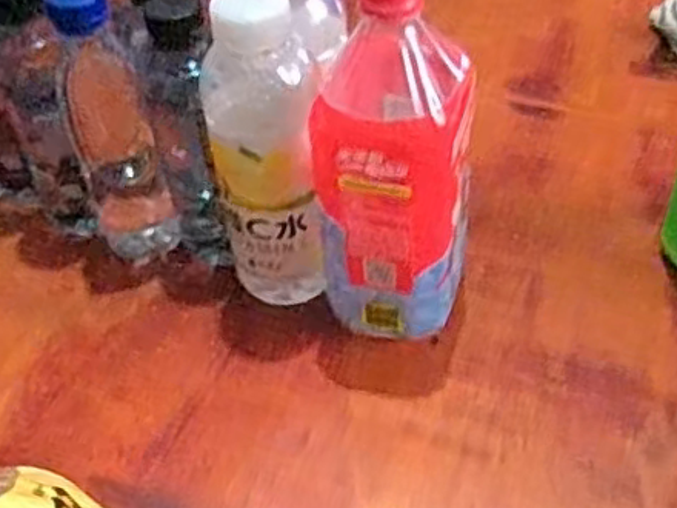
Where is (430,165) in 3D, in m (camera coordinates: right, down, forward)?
(0.046, -0.044, 0.455)

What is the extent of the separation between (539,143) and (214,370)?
29.3cm

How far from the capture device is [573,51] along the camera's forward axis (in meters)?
0.744

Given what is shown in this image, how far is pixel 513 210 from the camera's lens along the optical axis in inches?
24.28

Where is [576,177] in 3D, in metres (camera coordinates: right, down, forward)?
(0.167, -0.053, 0.636)

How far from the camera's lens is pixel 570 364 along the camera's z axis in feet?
1.716

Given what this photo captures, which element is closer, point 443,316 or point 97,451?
point 97,451

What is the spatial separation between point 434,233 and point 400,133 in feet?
0.226

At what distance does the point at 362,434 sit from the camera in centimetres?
49.9

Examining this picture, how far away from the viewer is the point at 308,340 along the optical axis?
1.808 ft

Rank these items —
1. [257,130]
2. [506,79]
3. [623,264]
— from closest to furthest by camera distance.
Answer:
1. [257,130]
2. [623,264]
3. [506,79]

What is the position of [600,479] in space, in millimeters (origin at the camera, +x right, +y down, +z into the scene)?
(138, 118, 470)

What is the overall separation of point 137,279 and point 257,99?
18.8cm

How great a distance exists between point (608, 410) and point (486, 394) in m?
0.067

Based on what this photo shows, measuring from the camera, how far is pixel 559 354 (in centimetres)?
52.9

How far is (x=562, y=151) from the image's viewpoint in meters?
0.656

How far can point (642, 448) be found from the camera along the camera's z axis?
48.1cm

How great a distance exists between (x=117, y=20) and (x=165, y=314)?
0.180 meters

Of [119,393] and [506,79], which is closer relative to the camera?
[119,393]

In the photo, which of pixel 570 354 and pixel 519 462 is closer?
pixel 519 462

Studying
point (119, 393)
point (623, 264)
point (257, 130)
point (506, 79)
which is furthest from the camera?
point (506, 79)

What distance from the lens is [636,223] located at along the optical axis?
0.602 metres

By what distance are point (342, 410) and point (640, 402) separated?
167 millimetres
